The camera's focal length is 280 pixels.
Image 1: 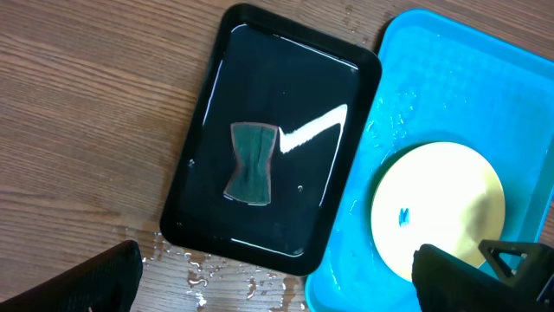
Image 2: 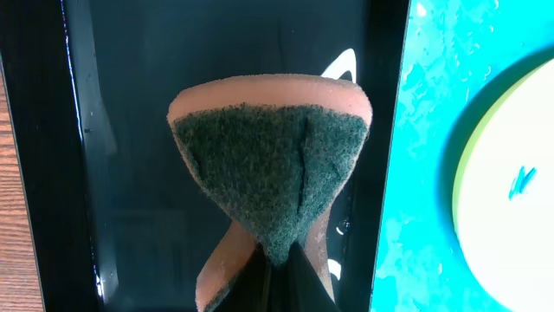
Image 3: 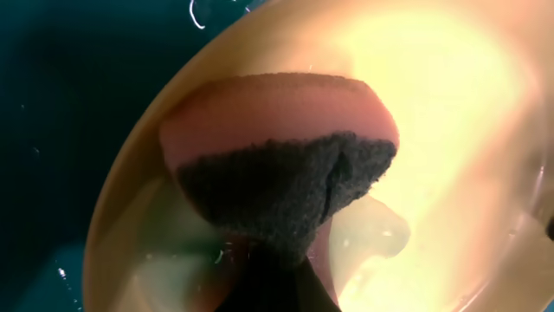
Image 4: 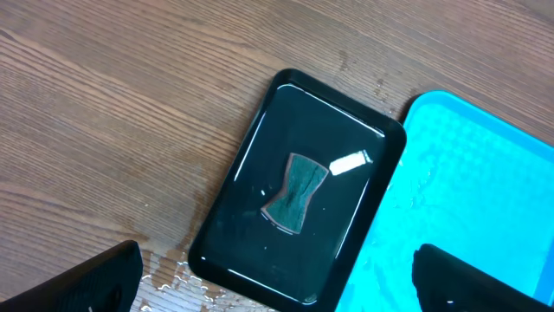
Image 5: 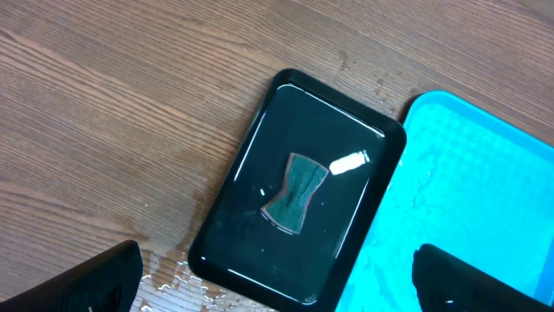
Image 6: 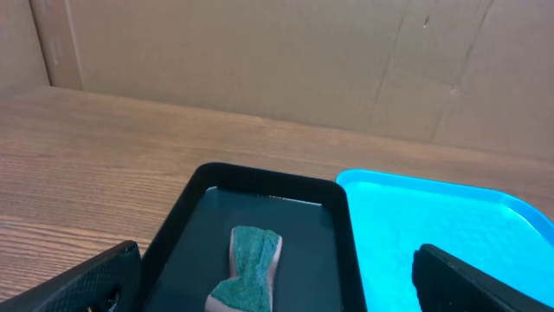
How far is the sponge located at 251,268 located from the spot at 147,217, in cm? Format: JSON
{"result_cm": 15.1}
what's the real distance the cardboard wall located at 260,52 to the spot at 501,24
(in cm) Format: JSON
{"result_cm": 45.0}
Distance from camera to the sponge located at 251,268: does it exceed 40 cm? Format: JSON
{"result": false}
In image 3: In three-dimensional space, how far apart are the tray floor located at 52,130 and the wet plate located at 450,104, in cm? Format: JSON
{"result_cm": 12.2}
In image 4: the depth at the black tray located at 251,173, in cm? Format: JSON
{"result_cm": 36.7}
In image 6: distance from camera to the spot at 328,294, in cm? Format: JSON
{"result_cm": 26.6}
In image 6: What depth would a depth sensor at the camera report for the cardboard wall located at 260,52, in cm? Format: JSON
{"result_cm": 57.1}
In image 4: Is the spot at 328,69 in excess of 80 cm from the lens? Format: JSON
{"result": false}
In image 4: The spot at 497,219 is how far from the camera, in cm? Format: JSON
{"result_cm": 40.6}
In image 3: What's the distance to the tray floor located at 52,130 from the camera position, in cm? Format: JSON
{"result_cm": 7.2}
